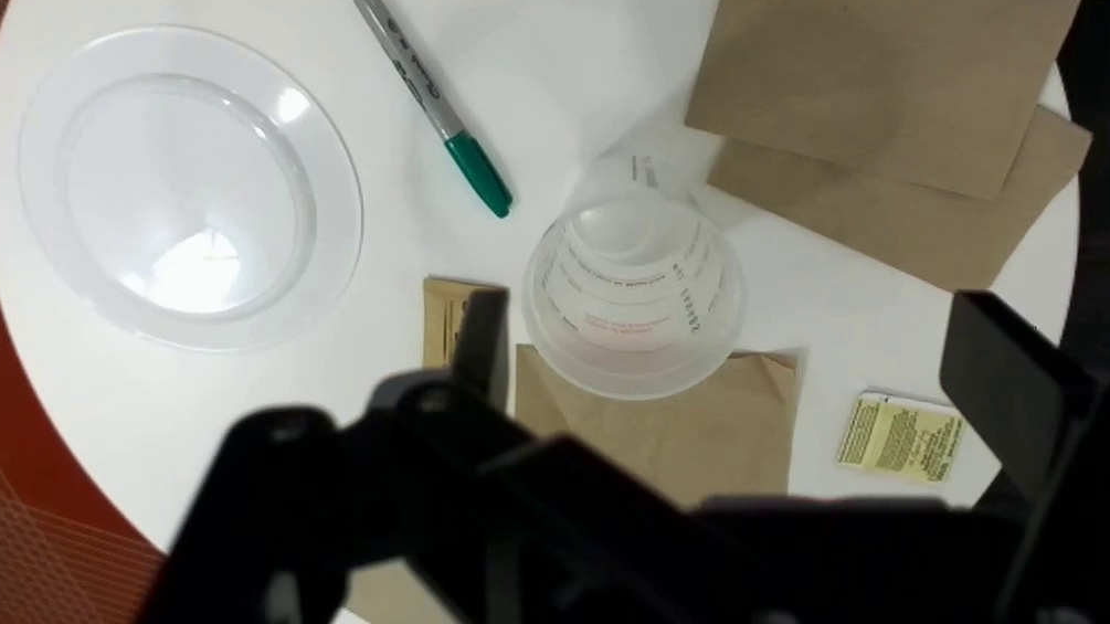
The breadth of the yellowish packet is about 66 mm.
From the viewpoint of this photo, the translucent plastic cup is 404 mm away.
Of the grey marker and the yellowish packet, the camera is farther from the yellowish packet.
